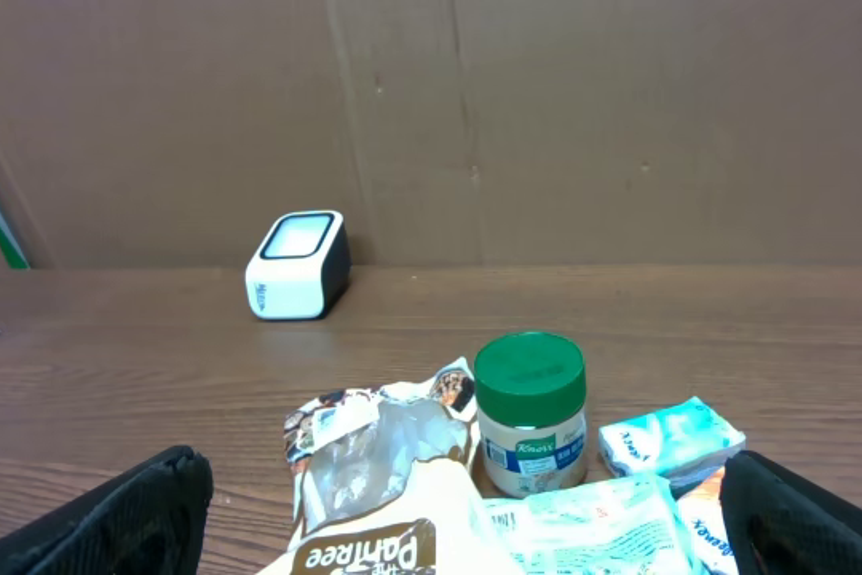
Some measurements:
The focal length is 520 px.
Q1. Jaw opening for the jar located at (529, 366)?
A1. Roughly 6.0 centimeters.

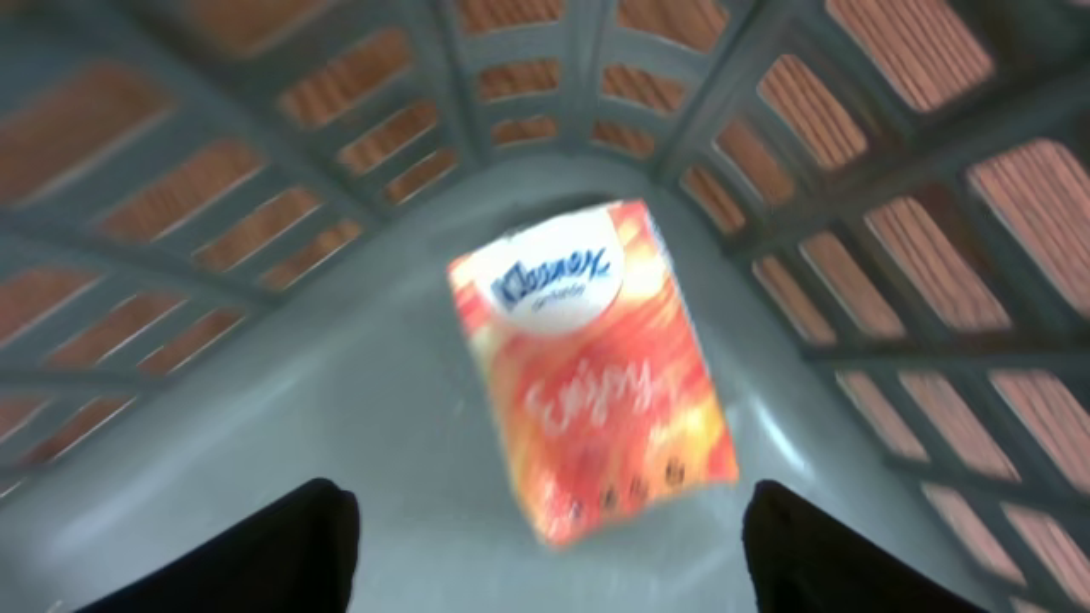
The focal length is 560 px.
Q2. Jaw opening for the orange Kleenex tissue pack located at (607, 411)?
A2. Roughly 5.3 centimeters.

